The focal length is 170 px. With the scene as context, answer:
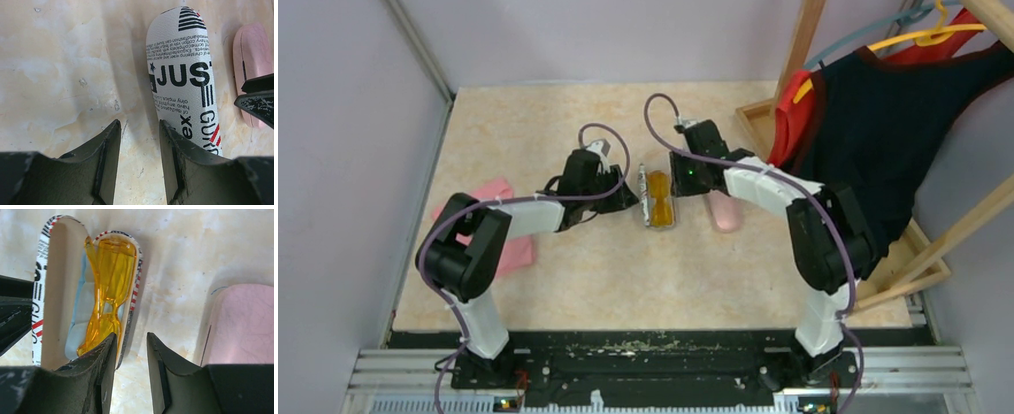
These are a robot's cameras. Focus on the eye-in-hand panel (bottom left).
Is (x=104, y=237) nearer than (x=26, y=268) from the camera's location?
Yes

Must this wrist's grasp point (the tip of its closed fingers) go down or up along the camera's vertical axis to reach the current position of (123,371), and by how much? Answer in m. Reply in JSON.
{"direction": "down", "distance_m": 0.058}

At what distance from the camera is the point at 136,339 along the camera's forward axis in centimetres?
20.6

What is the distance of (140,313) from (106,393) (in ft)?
0.378

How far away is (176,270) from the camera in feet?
0.577

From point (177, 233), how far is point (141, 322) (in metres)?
0.102

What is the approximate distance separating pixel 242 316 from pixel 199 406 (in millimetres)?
121

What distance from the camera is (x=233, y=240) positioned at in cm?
15.7

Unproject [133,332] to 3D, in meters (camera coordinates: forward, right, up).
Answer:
(0.205, -0.004, -0.025)

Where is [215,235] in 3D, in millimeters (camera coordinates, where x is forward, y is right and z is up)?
(160, 76, 74)

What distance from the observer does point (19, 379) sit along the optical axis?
32mm

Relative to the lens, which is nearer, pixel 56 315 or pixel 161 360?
pixel 161 360

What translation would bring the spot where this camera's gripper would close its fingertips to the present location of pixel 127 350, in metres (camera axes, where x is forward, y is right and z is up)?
(0.064, -0.008, -0.028)

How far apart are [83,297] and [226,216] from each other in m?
0.161

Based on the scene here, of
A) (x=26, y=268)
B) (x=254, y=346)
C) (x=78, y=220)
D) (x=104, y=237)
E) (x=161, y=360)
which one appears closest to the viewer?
(x=161, y=360)

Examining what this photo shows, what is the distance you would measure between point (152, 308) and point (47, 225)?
124 millimetres

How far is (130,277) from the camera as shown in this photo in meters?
0.169

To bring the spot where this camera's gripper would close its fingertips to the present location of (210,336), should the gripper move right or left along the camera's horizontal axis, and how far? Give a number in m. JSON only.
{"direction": "right", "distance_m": 0.072}

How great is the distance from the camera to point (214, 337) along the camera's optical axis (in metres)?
0.149

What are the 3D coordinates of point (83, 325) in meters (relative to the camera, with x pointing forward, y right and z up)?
(0.191, -0.061, -0.015)

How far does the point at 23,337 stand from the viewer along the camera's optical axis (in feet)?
0.827

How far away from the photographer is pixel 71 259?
153mm

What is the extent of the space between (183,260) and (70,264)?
111 mm

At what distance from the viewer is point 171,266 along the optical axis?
176 millimetres

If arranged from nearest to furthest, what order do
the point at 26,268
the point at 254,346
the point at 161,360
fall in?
the point at 161,360
the point at 254,346
the point at 26,268

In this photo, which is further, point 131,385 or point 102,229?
point 131,385

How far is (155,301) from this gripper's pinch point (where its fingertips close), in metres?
0.057
